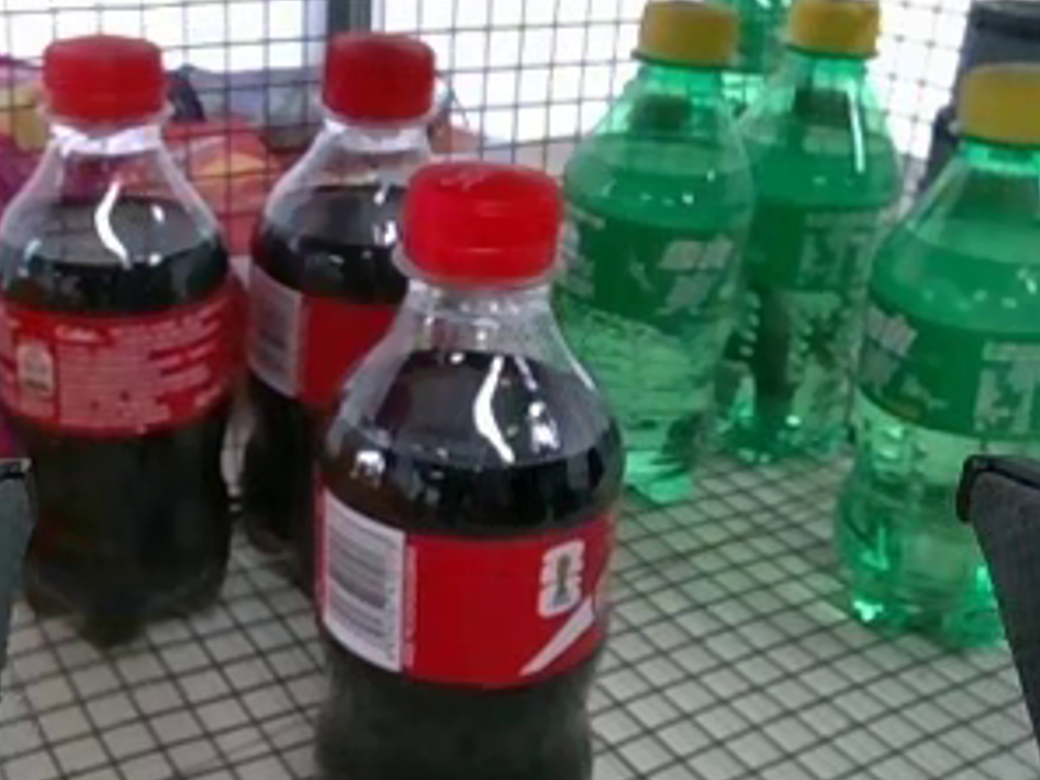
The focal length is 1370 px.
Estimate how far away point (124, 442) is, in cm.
34.2
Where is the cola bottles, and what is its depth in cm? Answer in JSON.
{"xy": [463, 522], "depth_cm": 25.6}
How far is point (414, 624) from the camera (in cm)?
26.3
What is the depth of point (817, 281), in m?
0.44
